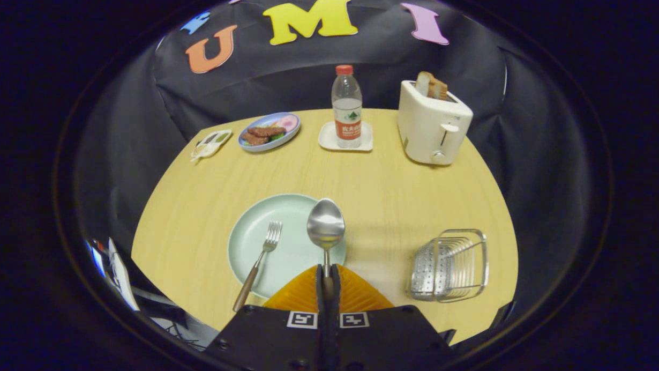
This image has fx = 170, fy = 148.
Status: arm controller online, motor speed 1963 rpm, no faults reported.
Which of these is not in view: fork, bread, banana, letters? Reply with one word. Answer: Banana
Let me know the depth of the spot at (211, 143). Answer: 520 millimetres
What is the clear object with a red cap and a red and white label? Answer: It is a plastic bottle.
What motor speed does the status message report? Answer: The reported motor speed is 1963 rpm.
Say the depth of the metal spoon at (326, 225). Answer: 163 millimetres
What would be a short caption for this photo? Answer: Gripper over a table set with food
